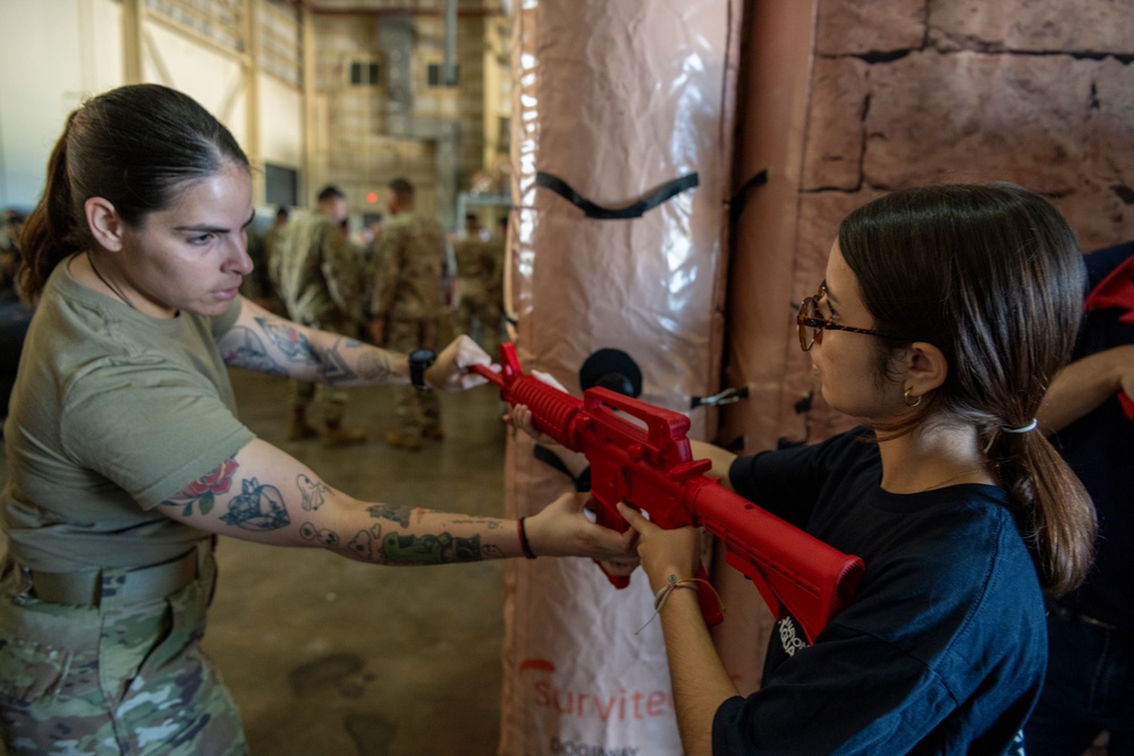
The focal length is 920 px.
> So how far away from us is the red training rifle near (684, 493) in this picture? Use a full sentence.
The range from the camera to the red training rifle near (684, 493) is 118.3 centimetres.
